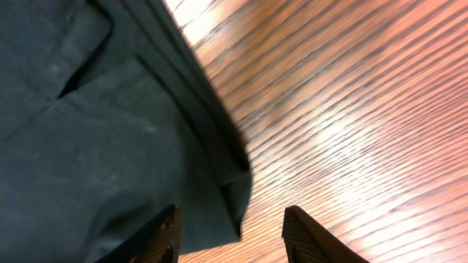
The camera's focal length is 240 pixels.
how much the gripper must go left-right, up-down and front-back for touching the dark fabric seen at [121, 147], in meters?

left 0.062 m / up 0.008 m / forward 0.043 m

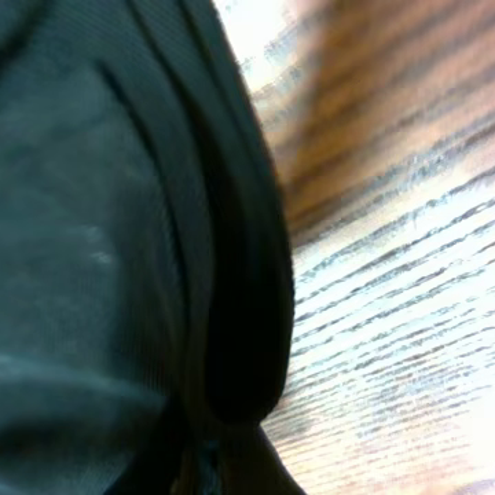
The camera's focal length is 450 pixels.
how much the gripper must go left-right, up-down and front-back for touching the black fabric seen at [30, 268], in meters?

left 0.042 m / up 0.022 m / forward 0.022 m

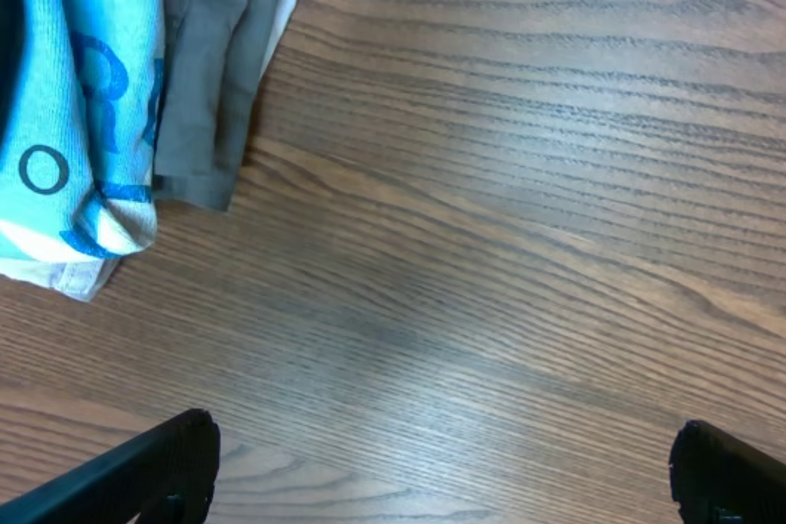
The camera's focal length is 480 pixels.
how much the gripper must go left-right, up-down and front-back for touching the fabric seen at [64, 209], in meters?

left 0.114 m / up 0.025 m / forward 0.064 m

